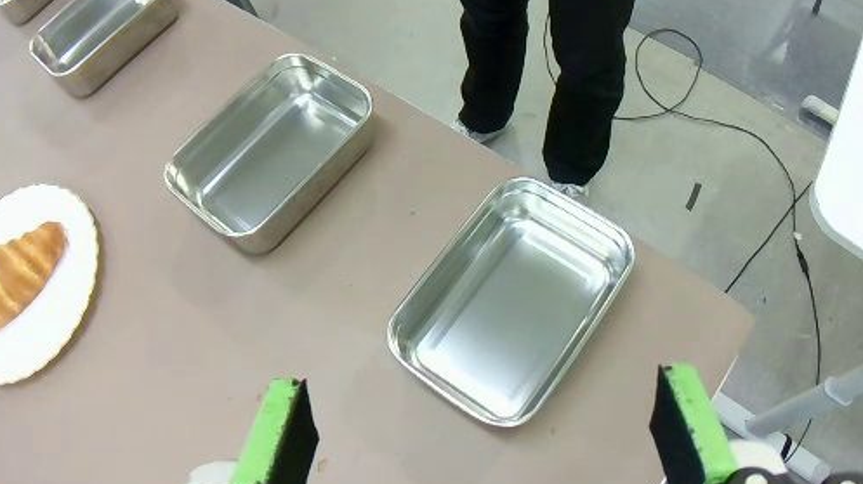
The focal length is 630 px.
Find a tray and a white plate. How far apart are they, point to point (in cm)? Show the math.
Tray: at (502, 314), depth ~ 51.5 cm
White plate: at (4, 358), depth ~ 49.0 cm
Offset in the image plane ~ 48.2 cm
Depth offset = 51.5 - 49.0 = 2.5 cm
Straight-line distance = sqrt(offset in the image plane**2 + depth offset**2) = sqrt(48.2**2 + 2.5**2) = 48.3 cm
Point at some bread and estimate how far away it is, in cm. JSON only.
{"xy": [19, 268], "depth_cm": 51.9}
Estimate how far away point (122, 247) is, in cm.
55.9
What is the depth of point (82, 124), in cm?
63.9
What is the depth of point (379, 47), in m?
1.916
